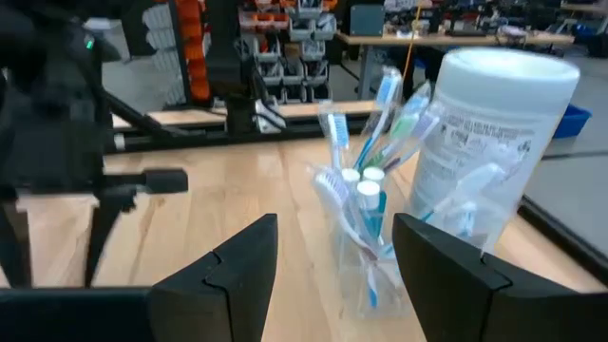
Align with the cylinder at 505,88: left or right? Right.
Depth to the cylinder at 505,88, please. I'd say 23.3 centimeters.
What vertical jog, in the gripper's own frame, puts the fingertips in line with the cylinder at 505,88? Offset is 3.4 centimeters up.
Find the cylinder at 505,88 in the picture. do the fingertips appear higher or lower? The fingertips are lower in the picture.
